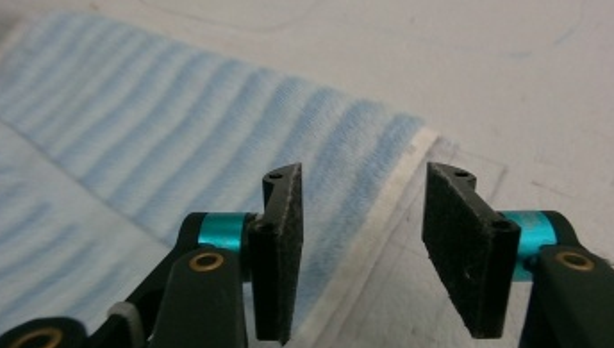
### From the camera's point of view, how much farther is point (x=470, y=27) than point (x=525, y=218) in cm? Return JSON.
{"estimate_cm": 11.4}

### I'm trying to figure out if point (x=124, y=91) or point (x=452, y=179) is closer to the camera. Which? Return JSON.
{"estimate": "point (x=452, y=179)"}

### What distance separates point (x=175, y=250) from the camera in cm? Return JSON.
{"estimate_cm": 7.8}

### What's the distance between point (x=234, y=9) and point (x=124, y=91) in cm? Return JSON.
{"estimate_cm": 8.1}

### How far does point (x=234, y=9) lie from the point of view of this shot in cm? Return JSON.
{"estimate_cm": 23.6}

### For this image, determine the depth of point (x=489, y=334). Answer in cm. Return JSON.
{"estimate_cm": 7.4}

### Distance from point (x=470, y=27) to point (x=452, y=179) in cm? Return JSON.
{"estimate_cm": 13.4}

